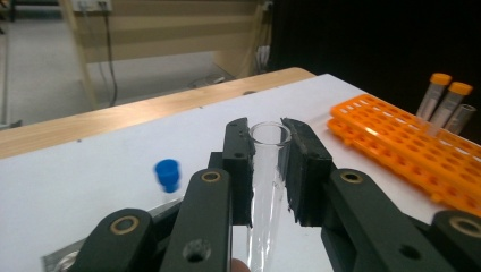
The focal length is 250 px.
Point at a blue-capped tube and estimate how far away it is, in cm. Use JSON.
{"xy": [167, 173], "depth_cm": 15.7}
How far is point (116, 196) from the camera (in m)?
0.282
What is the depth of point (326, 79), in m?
0.632
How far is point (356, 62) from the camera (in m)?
1.201
